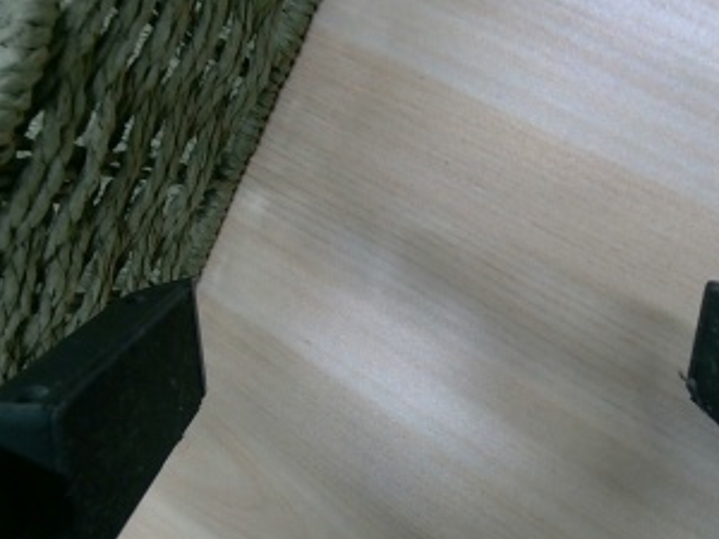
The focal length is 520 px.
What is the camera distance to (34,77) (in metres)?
0.085

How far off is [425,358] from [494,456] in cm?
3.1

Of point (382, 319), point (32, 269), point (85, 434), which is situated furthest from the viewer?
point (382, 319)

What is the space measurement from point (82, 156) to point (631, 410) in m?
0.131

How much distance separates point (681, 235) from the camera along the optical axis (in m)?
0.110

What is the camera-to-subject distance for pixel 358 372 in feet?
0.477

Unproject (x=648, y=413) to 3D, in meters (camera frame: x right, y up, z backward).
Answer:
(0.068, -0.034, -0.117)

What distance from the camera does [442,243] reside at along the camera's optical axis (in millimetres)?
132

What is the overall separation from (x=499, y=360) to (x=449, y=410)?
20 millimetres

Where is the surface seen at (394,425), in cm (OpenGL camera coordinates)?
(1.0, -4.3, -14.3)

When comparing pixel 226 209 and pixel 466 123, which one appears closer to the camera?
pixel 466 123

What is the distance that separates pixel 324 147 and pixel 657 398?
0.341 ft

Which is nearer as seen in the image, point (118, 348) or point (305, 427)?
point (118, 348)

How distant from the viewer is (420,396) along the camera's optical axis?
5.46 inches

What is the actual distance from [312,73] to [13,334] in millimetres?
94

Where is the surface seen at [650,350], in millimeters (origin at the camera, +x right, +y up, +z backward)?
(67, -19, -115)

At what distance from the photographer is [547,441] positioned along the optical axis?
127mm

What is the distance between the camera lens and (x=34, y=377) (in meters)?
0.062

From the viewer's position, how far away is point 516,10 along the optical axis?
119mm

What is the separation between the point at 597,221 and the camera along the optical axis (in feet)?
0.382

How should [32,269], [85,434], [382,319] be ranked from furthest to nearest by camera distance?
[382,319] → [32,269] → [85,434]

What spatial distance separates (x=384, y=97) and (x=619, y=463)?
0.108 meters
